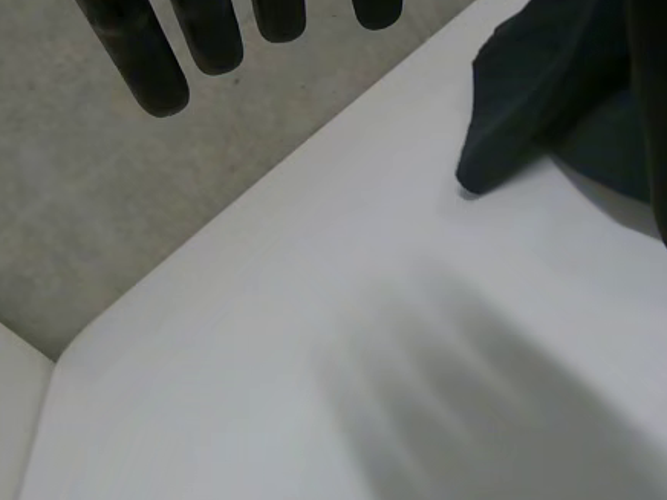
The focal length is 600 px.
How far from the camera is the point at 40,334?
692 millimetres

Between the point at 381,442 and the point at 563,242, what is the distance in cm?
13.0

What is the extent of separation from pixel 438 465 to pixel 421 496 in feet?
0.045

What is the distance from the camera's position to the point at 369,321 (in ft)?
1.143

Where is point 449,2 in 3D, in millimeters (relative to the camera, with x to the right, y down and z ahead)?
(136, -292, 683)

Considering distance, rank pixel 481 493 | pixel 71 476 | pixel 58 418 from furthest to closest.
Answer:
pixel 58 418 > pixel 71 476 > pixel 481 493

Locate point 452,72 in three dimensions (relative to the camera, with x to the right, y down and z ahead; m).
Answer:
(0.113, -0.170, 0.560)

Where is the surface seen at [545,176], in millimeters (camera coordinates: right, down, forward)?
(123, -42, 338)

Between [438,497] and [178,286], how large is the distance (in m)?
0.418

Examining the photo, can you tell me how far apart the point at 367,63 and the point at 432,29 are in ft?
0.291

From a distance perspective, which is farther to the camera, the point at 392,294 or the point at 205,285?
the point at 205,285

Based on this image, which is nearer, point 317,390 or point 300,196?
point 317,390

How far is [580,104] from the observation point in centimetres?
33.1

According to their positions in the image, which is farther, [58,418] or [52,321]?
[52,321]

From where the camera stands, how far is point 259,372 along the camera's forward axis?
386 mm

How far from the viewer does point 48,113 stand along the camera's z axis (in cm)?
61.6

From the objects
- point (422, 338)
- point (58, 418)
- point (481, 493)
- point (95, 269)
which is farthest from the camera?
point (95, 269)

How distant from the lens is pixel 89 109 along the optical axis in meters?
0.625

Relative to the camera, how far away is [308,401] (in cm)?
33.1

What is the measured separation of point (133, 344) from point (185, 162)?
21.1 centimetres

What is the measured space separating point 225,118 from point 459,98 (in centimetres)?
27.8

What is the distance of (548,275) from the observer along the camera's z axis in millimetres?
279

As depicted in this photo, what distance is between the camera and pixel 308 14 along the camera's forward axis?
25.49 inches
